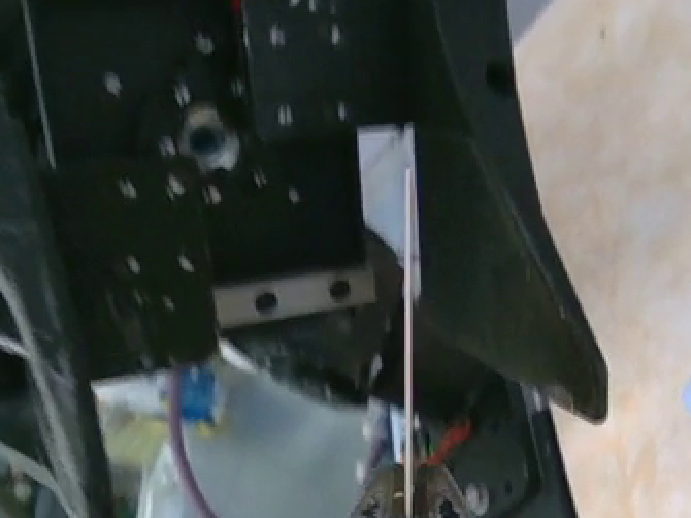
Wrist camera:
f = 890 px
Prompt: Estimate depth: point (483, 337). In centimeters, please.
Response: roughly 20.3 cm

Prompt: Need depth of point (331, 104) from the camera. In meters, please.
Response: roughly 0.216 m

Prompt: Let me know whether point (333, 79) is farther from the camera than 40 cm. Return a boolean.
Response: false

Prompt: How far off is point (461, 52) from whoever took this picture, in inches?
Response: roughly 7.9 in

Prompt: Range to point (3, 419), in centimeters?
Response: roughly 18.4 cm

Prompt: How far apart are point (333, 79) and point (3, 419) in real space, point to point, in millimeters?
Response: roughly 104 mm

